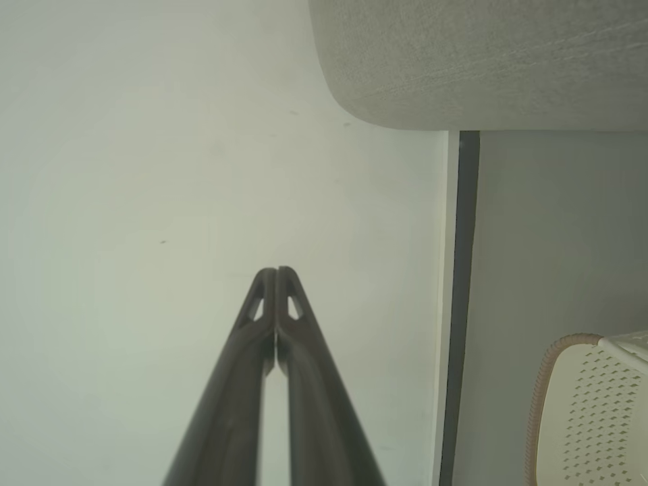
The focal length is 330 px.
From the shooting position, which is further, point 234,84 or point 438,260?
point 438,260

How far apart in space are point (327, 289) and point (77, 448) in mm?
547

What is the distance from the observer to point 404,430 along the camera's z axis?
2.420 ft

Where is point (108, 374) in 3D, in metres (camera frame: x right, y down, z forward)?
(-0.378, 0.229, 0.526)

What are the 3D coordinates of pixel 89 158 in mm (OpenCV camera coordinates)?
(-351, -129, 469)

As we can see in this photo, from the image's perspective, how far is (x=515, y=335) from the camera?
0.538m

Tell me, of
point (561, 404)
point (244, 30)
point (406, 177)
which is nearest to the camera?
point (561, 404)

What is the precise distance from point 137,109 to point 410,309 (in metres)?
0.596

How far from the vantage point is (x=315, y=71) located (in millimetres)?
550

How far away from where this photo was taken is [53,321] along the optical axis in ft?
1.597

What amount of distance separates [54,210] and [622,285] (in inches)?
30.06

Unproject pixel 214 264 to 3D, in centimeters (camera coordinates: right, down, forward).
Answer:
(-18.8, 3.7, 55.1)

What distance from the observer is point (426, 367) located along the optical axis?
0.721 metres

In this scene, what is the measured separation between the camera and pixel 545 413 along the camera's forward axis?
41.7 cm

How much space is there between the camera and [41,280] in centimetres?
47.3

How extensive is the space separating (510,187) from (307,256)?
1.106 ft

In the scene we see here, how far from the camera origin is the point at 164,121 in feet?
1.616

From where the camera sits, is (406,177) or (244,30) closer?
(244,30)

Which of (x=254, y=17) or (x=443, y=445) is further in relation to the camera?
(x=443, y=445)

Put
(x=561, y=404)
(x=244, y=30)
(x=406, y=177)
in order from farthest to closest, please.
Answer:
(x=406, y=177) > (x=244, y=30) > (x=561, y=404)

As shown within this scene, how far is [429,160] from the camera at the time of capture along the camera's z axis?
0.639 m

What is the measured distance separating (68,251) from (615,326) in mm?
755

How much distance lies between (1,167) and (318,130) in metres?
0.485
